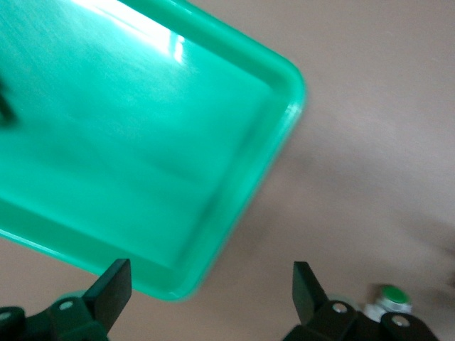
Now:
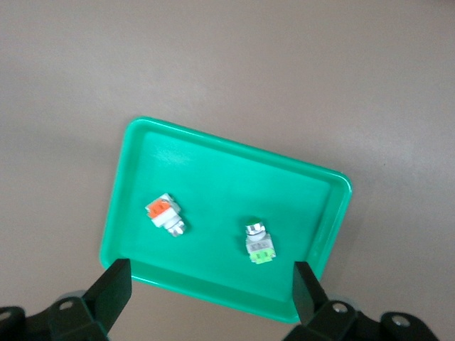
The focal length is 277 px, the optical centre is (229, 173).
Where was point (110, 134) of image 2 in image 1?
out of view
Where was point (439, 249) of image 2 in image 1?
[405, 227]
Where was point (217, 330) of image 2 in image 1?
[56, 290]
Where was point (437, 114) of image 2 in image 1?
out of view
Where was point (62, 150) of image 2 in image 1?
out of view
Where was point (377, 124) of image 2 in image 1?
out of view
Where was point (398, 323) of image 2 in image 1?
on the gripper
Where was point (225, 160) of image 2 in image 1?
out of view
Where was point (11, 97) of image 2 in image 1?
out of view
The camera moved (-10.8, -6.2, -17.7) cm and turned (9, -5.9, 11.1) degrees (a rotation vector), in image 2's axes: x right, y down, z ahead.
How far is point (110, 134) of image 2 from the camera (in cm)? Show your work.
In image 1: out of view, so can't triangulate
Estimated depth: about 41.7 cm
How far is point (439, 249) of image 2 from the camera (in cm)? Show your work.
In image 1: (405, 227)
Lens distortion: small
Corrected for the turn = (405, 227) rotated by (-9, 5.9, -11.1) degrees = (468, 237)
Disparity in x = 468 - 439 = 29 px
Pixels from centre = 468 - 229 = 239 px
Depth = (focal length * move right - pixels from centre * move ahead) / disparity = (277 * (-10.8) - 239 * (-17.7)) / 29 = (-2991.6 - (-4230.3)) / 29 = 1238.7 / 29 = 42.7 cm
